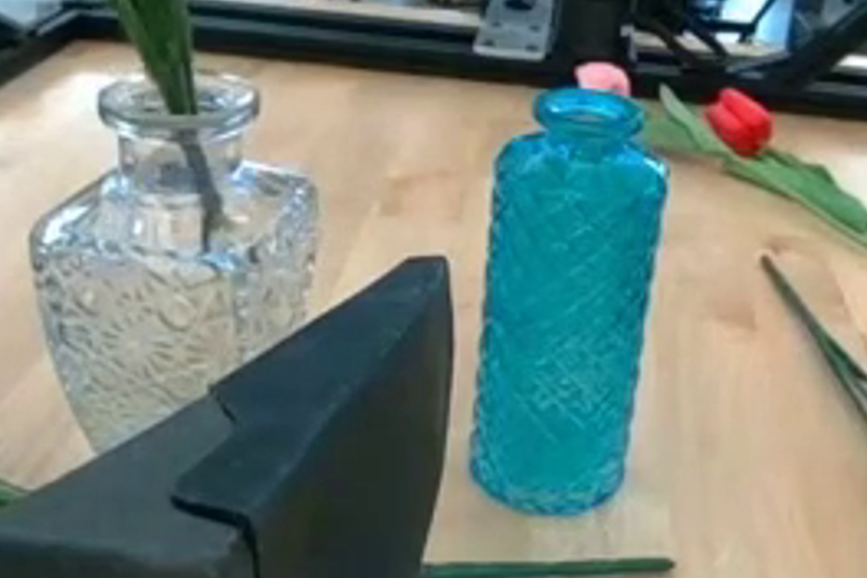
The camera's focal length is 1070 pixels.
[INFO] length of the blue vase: 14 cm.
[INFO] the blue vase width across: 5 cm.
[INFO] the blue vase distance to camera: 31 cm.
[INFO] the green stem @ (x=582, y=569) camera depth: 32 cm.
